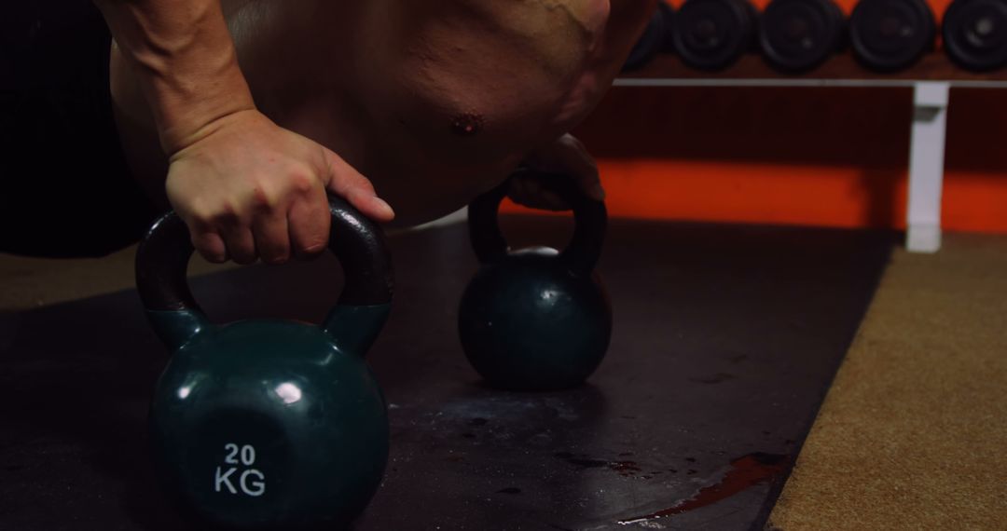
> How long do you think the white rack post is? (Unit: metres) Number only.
0.39
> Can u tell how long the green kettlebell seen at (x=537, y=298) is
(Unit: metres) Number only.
0.28
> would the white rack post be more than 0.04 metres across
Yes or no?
Yes.
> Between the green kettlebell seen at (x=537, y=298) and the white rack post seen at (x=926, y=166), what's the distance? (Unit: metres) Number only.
1.94
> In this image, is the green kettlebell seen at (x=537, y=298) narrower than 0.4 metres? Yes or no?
Yes.
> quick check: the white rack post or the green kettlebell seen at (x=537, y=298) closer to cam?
green kettlebell
